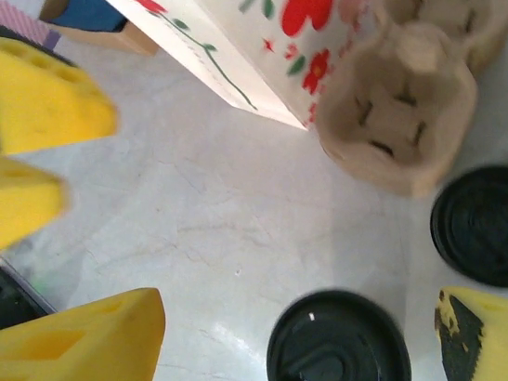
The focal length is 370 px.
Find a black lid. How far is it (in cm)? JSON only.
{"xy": [500, 225], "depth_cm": 27.7}
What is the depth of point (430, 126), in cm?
28.1
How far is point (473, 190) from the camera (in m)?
0.282
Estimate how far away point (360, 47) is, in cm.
28.6
